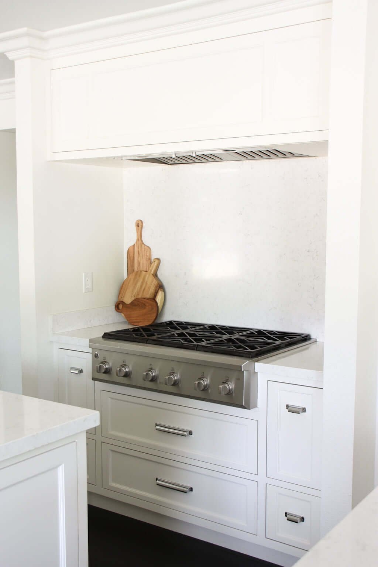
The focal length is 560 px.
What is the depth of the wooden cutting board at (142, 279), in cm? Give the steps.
Edges: (154, 258), (154, 299)
Actual size: about 23.6 cm
Apparent size = 299 - 258 = 41 px
Depth = focal length * actual size / apparent size = 560 * 23.6 / 41 = 322.3 cm
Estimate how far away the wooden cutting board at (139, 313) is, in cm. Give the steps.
Edges: (115, 310), (158, 304)
Actual size: about 24.2 cm
Apparent size = sqrt((158 - 115)^2 + (310 - 304)^2) = 43 px
Depth = focal length * actual size / apparent size = 560 * 24.2 / 43 = 315.2 cm
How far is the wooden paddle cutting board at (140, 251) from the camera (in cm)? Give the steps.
Edges: (138, 219), (139, 271)
Actual size: about 30.5 cm
Apparent size = sqrt((139 - 138)^2 + (271 - 219)^2) = 52 px
Depth = focal length * actual size / apparent size = 560 * 30.5 / 52 = 328.5 cm
